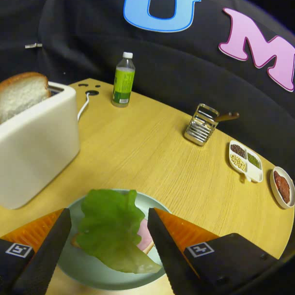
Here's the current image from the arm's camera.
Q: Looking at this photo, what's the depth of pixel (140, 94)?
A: 0.687 meters
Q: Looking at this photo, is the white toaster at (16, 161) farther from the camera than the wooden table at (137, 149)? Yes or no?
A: No
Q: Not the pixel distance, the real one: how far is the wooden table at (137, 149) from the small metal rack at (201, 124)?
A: 0.210 meters
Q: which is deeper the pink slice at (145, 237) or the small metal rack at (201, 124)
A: The small metal rack
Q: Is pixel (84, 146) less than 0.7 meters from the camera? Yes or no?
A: Yes
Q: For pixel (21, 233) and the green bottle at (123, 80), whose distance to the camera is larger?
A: The green bottle at (123, 80)
